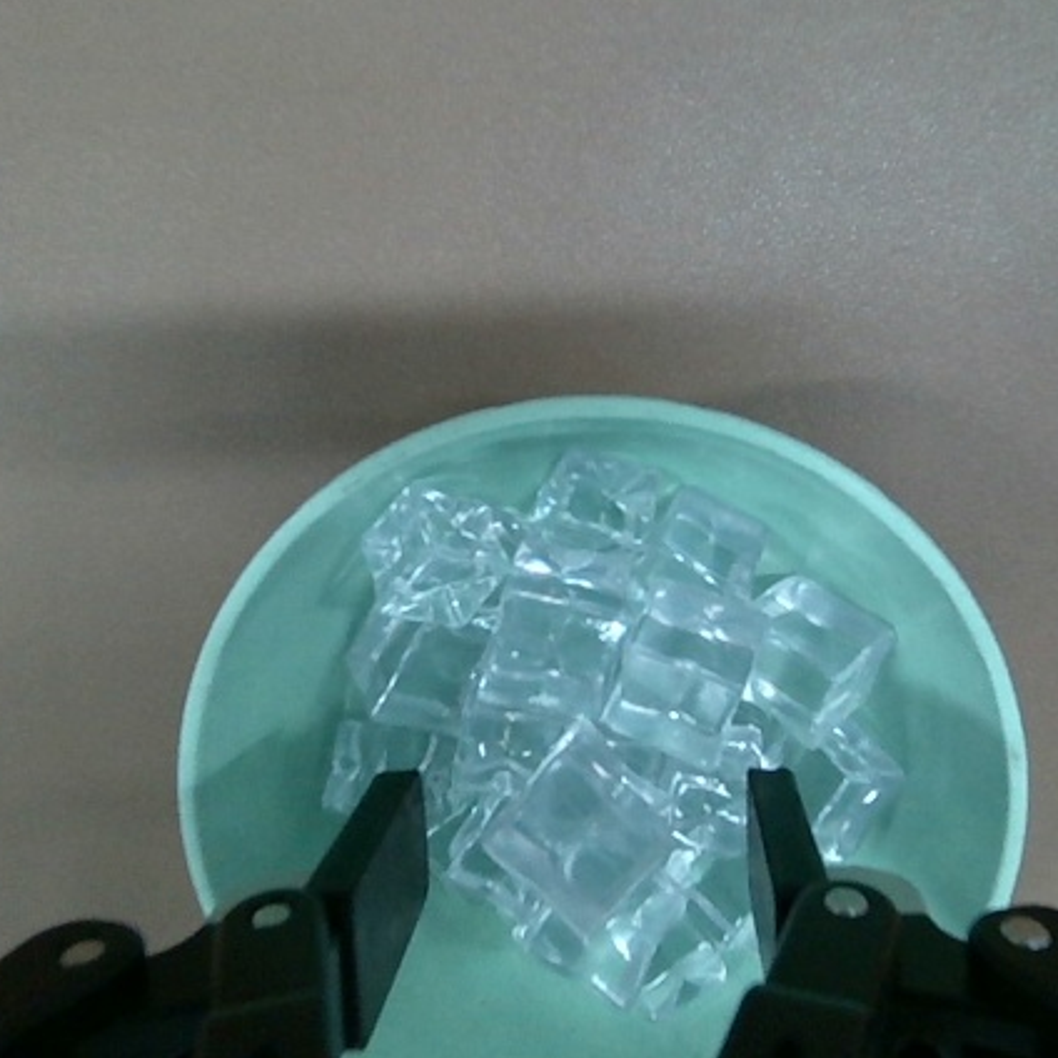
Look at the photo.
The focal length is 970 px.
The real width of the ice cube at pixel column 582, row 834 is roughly 29 millimeters.
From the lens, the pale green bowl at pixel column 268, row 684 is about 165 millimeters away.
